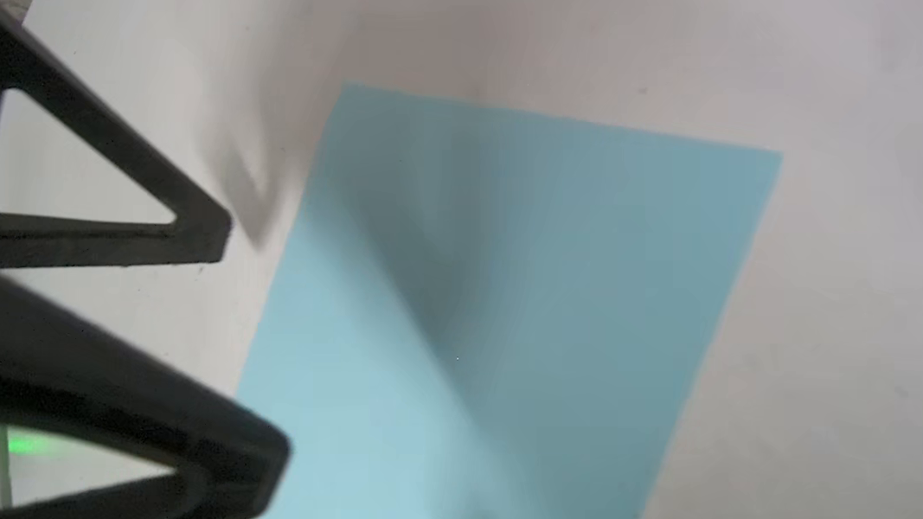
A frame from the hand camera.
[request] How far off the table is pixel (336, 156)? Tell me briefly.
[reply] Its height is 0.0 centimeters.
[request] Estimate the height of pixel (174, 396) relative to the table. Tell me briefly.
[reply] Its height is 6.1 centimeters.
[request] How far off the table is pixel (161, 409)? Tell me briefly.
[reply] It's 6.3 centimeters up.
